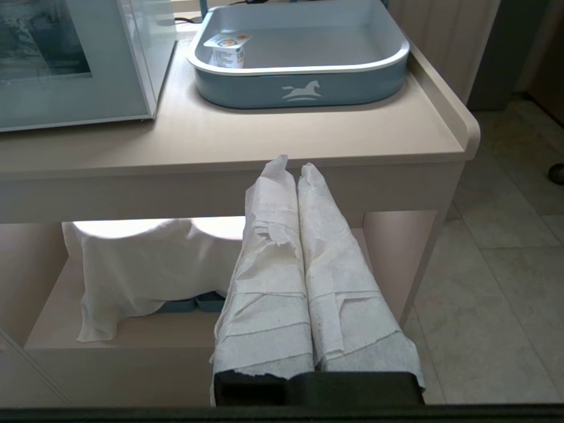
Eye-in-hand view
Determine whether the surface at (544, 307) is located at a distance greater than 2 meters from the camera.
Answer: no
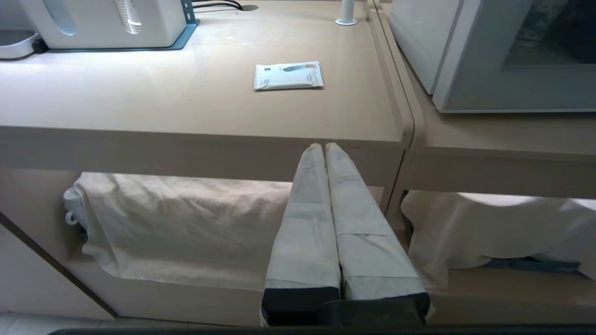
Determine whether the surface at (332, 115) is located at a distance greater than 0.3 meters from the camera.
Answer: yes
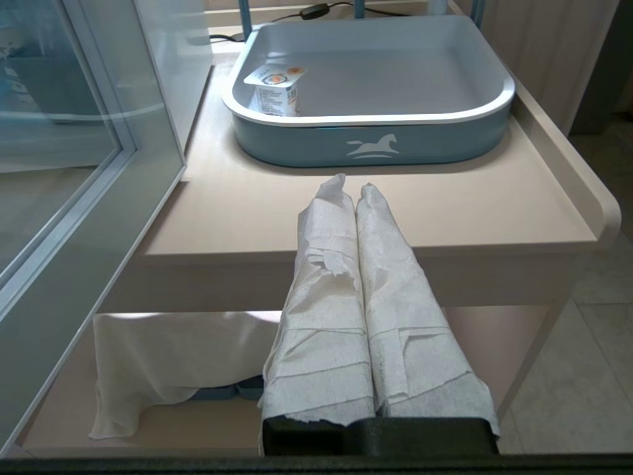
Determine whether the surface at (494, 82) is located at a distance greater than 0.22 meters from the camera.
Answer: yes
